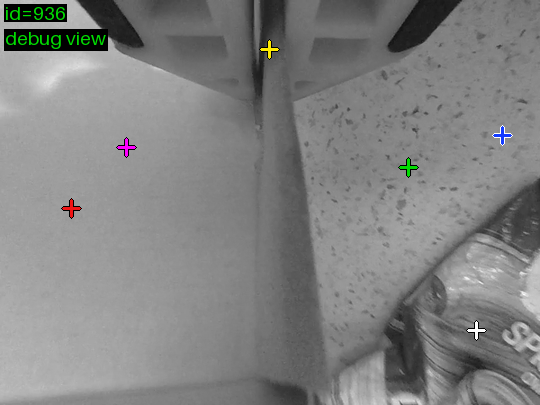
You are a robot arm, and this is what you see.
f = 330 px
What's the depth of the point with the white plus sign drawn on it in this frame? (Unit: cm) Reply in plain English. The camera is 13.3 cm from the point with the white plus sign drawn on it.
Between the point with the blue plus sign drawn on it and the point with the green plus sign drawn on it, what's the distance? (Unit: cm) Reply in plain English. approx 3.7 cm
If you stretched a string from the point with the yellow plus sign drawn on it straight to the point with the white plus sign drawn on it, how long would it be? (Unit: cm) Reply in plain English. Straight line: 13.5 cm.
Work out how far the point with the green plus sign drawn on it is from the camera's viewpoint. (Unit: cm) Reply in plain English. Approximately 13.6 cm.
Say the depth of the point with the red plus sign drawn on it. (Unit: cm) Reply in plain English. Around 14.4 cm.
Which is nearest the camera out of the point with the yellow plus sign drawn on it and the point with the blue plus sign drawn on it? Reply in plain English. The point with the yellow plus sign drawn on it, it seems.
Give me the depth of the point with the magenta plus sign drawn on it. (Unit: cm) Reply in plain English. Estimated at 13.6 cm.
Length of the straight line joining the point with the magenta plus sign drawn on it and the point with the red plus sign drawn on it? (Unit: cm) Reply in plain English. About 3.9 cm apart.
